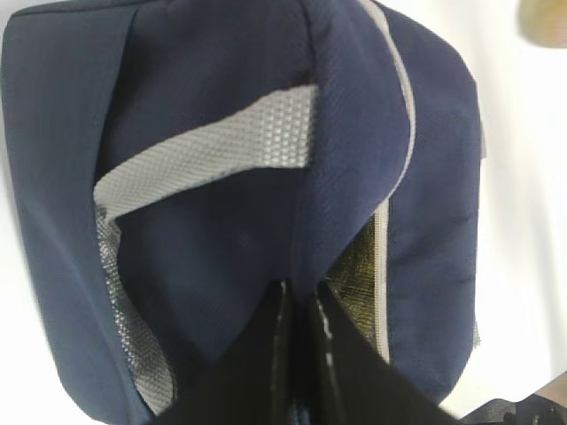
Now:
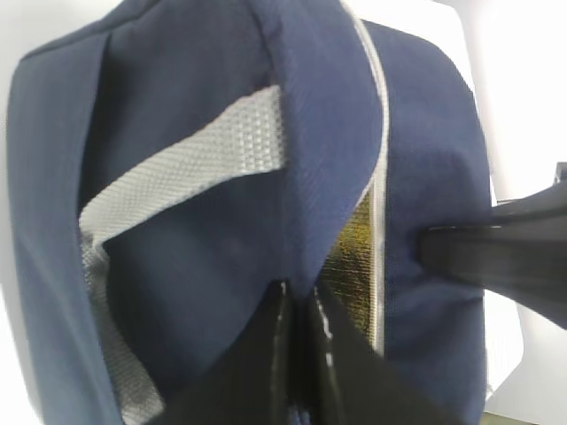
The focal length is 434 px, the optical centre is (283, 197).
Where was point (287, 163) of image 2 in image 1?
moved
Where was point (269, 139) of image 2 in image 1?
moved
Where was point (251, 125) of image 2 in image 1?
moved
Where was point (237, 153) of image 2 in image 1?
moved
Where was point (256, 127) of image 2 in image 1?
moved
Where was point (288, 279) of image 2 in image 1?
on the gripper
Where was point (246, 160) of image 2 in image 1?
moved
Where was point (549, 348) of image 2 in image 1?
out of view
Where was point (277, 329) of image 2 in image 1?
on the gripper
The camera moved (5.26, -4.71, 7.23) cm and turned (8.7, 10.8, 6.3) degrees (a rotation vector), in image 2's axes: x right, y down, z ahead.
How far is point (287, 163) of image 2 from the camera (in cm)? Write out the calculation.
Match in image 1: it moved, so can't triangulate
Depth by eye ≈ 9.6 cm
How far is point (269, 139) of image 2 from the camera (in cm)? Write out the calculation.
Match in image 1: it moved, so can't triangulate
Depth by eye ≈ 9.5 cm
